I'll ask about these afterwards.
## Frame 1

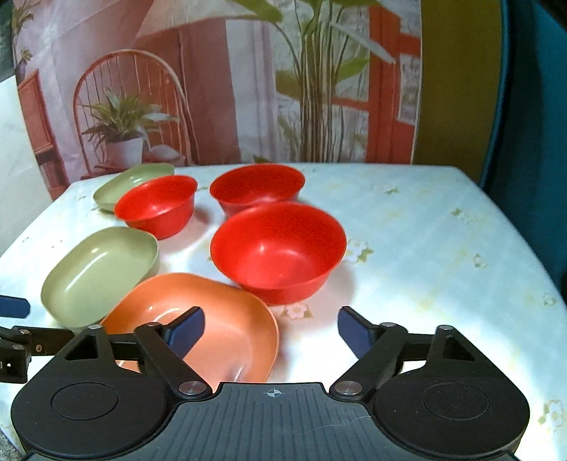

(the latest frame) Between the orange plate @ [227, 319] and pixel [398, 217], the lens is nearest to the orange plate @ [227, 319].
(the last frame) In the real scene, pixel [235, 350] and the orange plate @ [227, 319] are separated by 26 millimeters, point to point.
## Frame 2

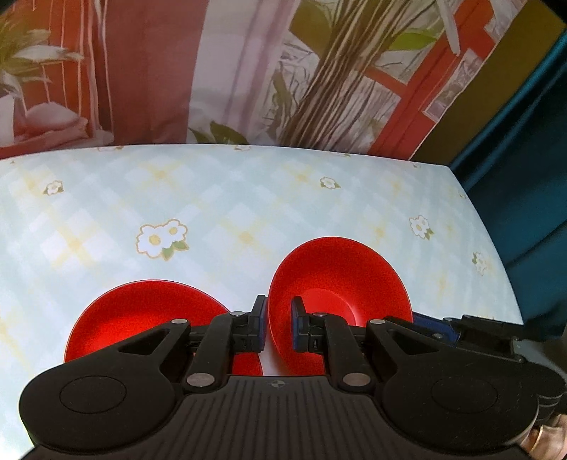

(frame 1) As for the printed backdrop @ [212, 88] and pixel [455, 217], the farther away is the printed backdrop @ [212, 88].
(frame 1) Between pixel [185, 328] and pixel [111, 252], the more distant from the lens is pixel [111, 252].
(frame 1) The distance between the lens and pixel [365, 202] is 363 millimeters.
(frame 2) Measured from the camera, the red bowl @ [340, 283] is 219 millimeters away.
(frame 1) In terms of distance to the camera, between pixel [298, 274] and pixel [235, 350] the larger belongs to pixel [298, 274].
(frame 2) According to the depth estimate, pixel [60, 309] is 152 millimeters from the camera.
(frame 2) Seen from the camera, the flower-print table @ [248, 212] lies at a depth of 254 millimeters.
